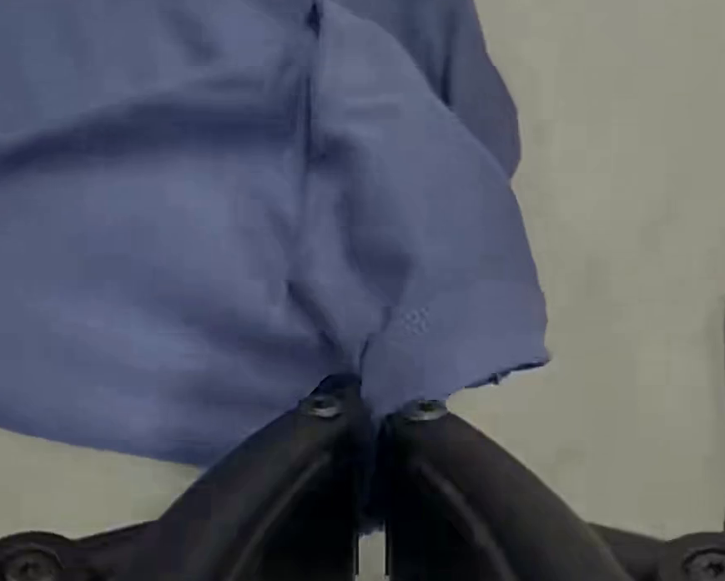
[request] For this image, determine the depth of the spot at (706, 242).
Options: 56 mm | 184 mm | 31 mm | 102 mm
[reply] 184 mm
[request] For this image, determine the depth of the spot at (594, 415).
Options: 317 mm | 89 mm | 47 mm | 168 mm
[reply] 168 mm
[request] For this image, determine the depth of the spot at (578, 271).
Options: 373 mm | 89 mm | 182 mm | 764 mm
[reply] 182 mm
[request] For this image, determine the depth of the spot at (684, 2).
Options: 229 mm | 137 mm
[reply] 229 mm
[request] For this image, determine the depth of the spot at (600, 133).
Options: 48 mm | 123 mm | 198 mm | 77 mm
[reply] 198 mm
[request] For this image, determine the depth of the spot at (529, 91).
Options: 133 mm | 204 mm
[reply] 204 mm
